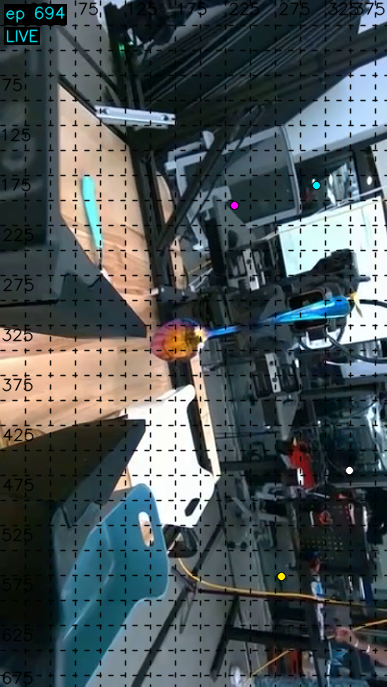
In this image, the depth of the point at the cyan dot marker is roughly eleven feet.
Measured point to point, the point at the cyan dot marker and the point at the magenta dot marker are six feet apart.
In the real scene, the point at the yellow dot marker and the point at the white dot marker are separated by four feet, point to point.
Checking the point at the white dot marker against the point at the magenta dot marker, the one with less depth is the point at the magenta dot marker.
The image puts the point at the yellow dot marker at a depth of twelve feet.
